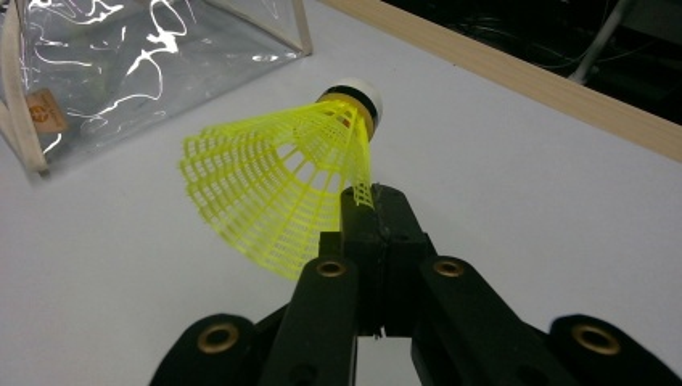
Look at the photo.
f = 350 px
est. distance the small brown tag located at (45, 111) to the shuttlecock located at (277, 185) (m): 0.215
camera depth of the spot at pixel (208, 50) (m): 0.348
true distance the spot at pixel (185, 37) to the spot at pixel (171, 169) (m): 0.189
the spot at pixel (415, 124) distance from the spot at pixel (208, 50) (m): 0.222
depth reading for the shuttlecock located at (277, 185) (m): 0.150
